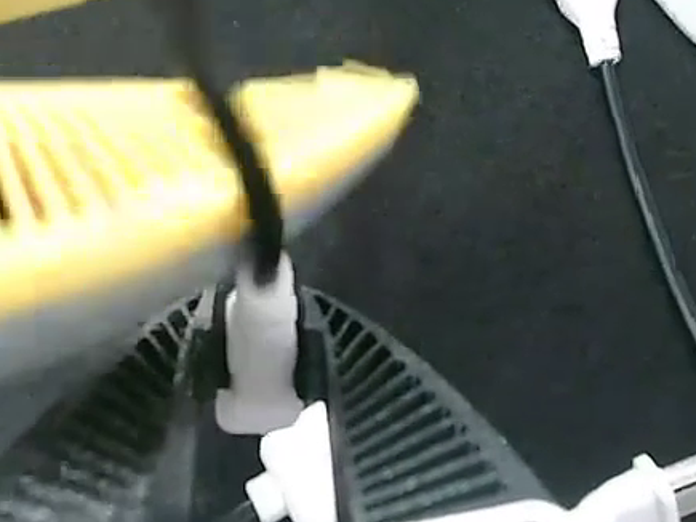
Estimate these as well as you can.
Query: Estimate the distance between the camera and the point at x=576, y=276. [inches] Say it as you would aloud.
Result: Nine inches
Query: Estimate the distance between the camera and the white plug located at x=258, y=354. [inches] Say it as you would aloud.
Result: Five inches
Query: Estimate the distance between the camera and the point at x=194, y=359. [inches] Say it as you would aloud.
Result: Four inches
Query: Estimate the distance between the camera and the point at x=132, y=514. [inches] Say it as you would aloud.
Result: Three inches
